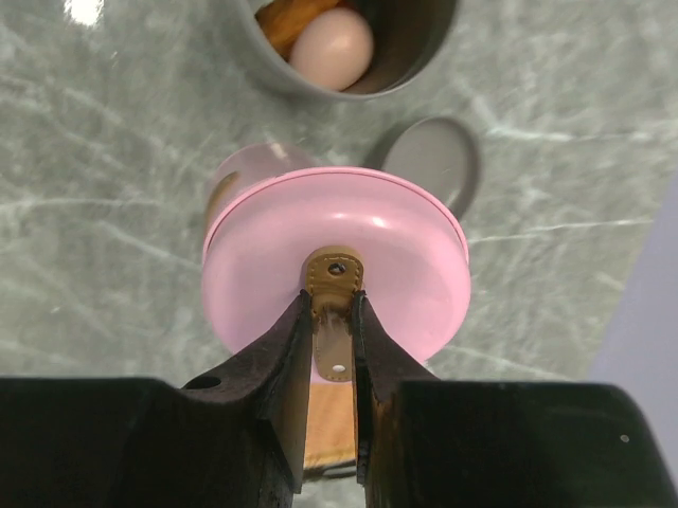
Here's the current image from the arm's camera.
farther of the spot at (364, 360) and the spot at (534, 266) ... the spot at (534, 266)
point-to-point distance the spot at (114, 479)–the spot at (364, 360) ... 6.1 centimeters
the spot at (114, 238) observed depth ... 33.3 centimeters
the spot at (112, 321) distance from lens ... 35.5 centimeters
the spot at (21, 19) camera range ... 27.1 centimeters
